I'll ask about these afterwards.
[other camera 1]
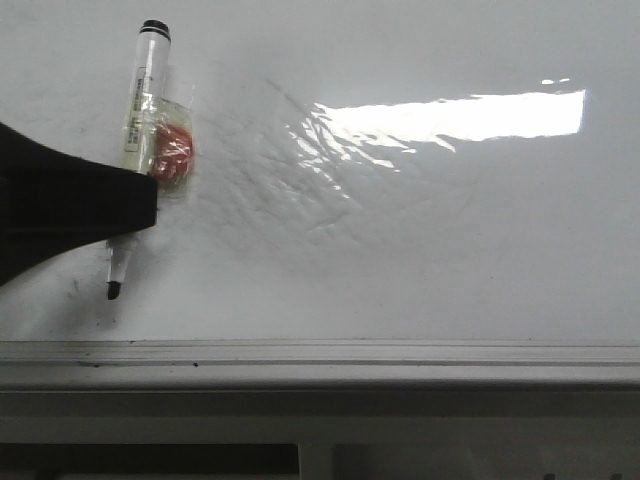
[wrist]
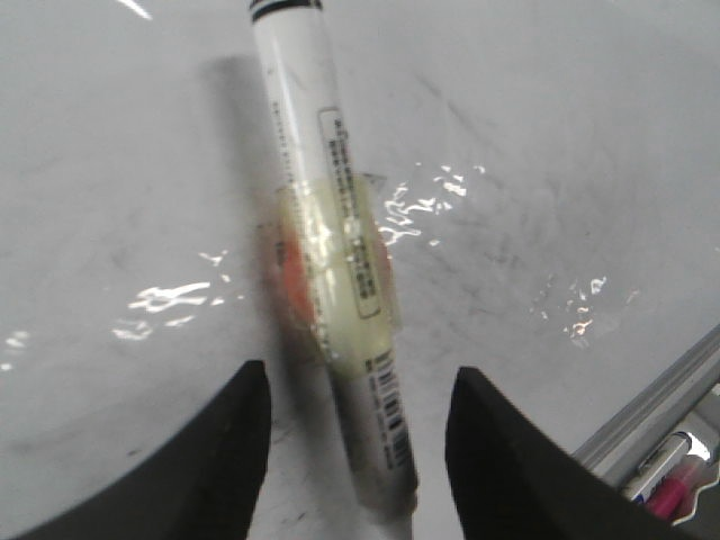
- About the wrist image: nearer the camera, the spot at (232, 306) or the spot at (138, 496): the spot at (138, 496)
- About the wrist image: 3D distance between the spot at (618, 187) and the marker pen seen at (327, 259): 173 mm
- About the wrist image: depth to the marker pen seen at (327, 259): 109 mm
